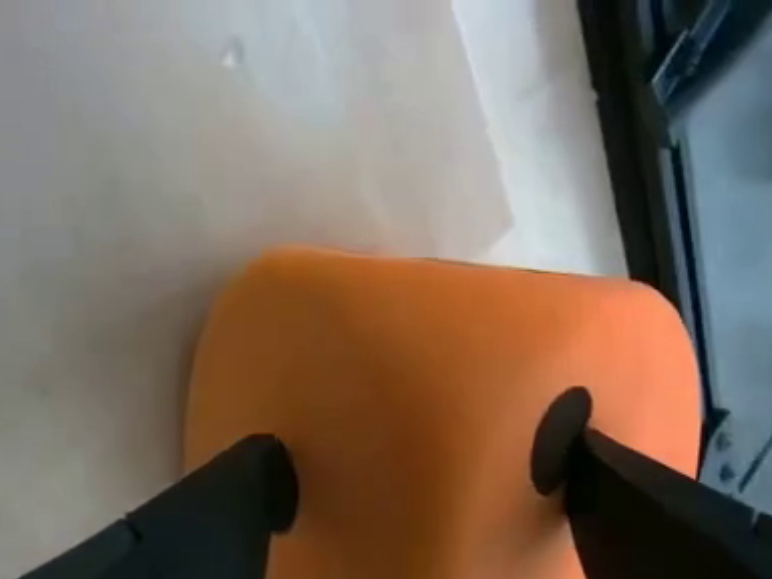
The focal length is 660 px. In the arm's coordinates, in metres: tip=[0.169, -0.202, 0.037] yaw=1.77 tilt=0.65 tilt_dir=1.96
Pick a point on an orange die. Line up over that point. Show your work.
Orange die: pixel (415, 362)
Going straight down, the gripper lands at: (436, 471)
Error right in the image ≈ -0.011 m
Error up in the image ≈ 0.022 m
Image right, in the arm's axes = (cos(yaw), sin(yaw)) = (cos(1.77), sin(1.77)) = (-0.198, 0.980)
Image up, in the arm's axes = (-sin(yaw), cos(yaw)) = (-0.980, -0.198)
Move = error right × image right + error up × image up = -0.011 × (-0.198, 0.980) + 0.022 × (-0.980, -0.198) = (-0.019, -0.015) m
New position = tip + move = (0.169, -0.202) + (-0.019, -0.015) = (0.150, -0.217) m
Length of the move = √((-0.019)² + (-0.015)²) = 0.024 m
Lined up before the move (within 0.02 m)? 0.024 ≥ 0.02, so no
